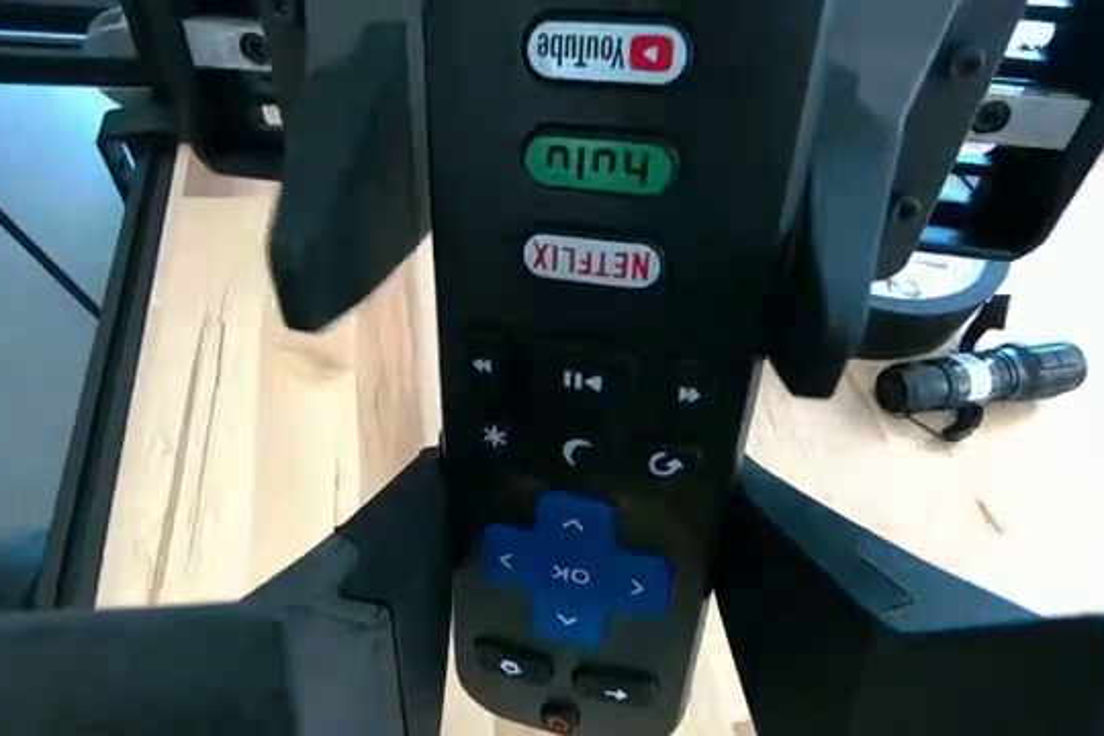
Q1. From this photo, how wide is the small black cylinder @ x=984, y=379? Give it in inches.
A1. 1.1 inches.

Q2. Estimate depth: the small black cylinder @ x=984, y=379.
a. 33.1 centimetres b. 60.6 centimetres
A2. a

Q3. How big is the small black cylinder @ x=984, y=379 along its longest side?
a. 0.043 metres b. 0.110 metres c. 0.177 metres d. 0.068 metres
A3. b

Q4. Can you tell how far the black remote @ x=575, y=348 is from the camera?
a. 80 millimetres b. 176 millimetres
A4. a

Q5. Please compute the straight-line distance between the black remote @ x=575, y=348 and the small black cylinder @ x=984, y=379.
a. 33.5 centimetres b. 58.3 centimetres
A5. a

